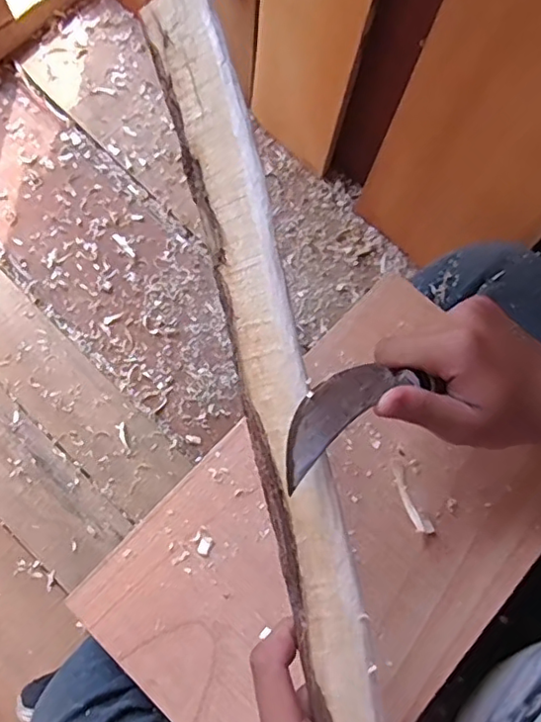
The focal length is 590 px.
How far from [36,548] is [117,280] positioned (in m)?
0.30

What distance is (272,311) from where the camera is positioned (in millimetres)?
284

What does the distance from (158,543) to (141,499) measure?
22.9 centimetres

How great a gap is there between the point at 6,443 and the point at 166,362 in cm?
18.7

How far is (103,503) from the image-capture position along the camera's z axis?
0.60m

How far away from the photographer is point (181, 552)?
1.252 feet

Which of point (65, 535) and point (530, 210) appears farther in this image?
point (65, 535)

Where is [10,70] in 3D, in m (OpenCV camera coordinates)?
(-0.316, -0.352, 0.722)

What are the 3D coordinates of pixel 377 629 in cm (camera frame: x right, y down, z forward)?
(6.6, 16.7, 36.8)

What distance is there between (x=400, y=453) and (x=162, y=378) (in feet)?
1.02

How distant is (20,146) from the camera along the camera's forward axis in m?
0.70

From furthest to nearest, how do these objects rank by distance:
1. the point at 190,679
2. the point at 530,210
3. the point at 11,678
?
the point at 11,678 → the point at 530,210 → the point at 190,679

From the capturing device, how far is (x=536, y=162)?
1.529 ft

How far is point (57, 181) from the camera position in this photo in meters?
0.69

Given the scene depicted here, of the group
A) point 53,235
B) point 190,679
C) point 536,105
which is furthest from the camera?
point 53,235

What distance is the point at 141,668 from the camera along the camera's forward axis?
35.8 centimetres

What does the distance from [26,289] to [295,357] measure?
47.3 cm

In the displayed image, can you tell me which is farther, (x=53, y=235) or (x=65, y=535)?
(x=53, y=235)

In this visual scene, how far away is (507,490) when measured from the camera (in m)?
0.40

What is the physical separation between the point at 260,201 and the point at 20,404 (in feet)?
1.46

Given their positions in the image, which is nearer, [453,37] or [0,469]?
[453,37]

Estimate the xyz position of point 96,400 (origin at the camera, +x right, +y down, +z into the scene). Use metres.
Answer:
(-0.185, 0.042, 0.623)

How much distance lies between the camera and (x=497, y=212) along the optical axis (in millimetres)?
528
